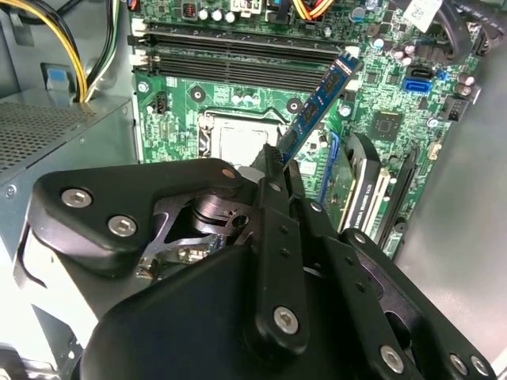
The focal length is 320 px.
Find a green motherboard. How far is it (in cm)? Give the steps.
Location: (219, 95)
Edges: (132, 30), (440, 148)
Apparent span = √((440 − 132)² + (148 − 30)²) = 330 px
True span ≈ 24.0 cm
Distance from the camera = focal length × true span ÷ apparent span = 320 × 24.0 ÷ 330 = 23.3 cm
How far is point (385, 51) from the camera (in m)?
0.214
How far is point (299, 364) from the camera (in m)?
0.064
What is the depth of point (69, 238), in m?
0.069
